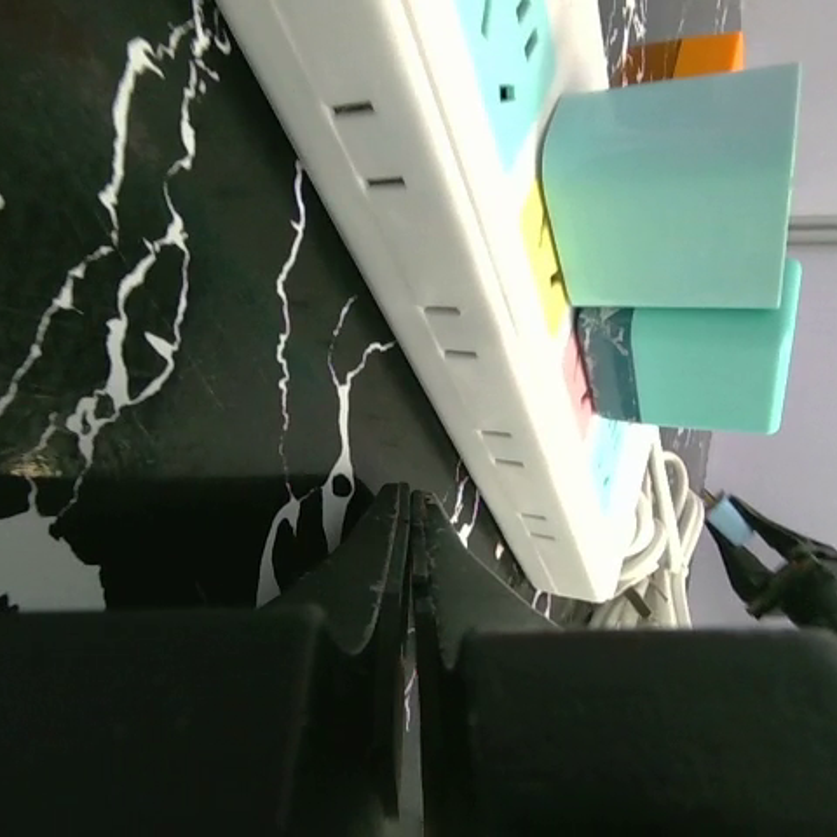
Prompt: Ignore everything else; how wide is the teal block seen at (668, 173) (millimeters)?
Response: 41 millimeters.

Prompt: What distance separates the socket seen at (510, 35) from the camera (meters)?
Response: 0.109 meters.

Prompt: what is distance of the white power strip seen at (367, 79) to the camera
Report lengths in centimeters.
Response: 9.3 centimeters.

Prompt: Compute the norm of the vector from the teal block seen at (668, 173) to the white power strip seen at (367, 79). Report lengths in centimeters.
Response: 5.5 centimeters.

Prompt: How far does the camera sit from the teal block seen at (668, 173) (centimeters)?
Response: 11.6 centimeters.

